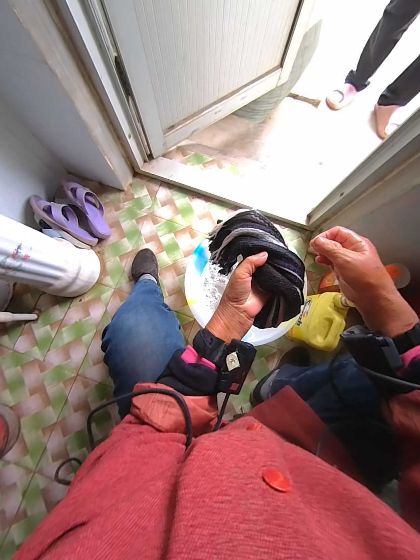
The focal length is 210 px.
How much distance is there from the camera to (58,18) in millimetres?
375

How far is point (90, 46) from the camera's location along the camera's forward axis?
0.420 meters

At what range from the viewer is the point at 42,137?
670mm

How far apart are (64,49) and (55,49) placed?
25 mm

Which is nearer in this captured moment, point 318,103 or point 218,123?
point 218,123

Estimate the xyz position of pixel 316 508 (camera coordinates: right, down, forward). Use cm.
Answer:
(8.3, 17.9, 16.2)

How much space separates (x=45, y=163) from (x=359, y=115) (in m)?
1.561

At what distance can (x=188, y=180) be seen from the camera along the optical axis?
32.46 inches

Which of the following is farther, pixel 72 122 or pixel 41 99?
pixel 72 122

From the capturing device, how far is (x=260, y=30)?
2.099 feet

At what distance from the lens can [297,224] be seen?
0.719 m

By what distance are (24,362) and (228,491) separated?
32.96 inches

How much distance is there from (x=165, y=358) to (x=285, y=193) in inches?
33.09

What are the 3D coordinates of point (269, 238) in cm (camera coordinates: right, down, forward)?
(8.8, -6.1, 30.4)

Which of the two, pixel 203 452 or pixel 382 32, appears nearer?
pixel 203 452

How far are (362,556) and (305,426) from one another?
23.6cm

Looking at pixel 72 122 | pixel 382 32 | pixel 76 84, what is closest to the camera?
pixel 76 84

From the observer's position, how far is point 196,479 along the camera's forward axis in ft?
0.492

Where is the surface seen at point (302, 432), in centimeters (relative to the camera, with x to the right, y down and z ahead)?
(15.6, 25.7, 35.0)

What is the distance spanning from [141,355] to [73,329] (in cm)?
55.4

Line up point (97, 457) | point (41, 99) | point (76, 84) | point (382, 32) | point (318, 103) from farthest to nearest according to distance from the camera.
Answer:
point (318, 103) > point (382, 32) > point (41, 99) > point (76, 84) > point (97, 457)

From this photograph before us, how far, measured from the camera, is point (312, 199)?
867 millimetres

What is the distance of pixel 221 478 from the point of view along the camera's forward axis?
0.156 meters
